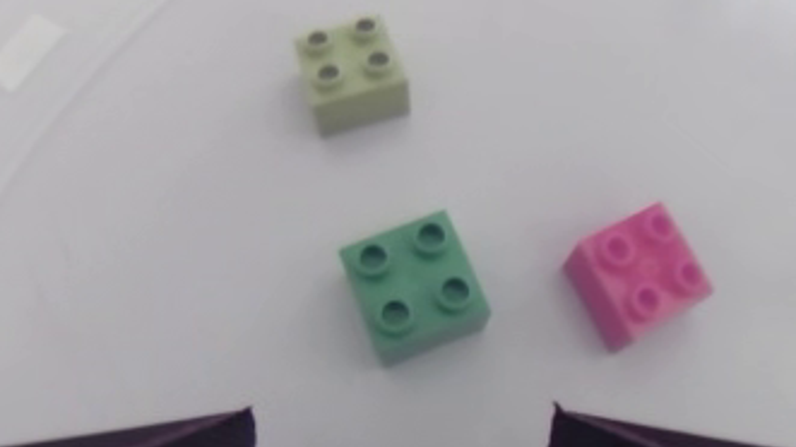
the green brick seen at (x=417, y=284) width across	1.2 inches
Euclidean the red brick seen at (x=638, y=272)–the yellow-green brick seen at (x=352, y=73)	4.1 inches
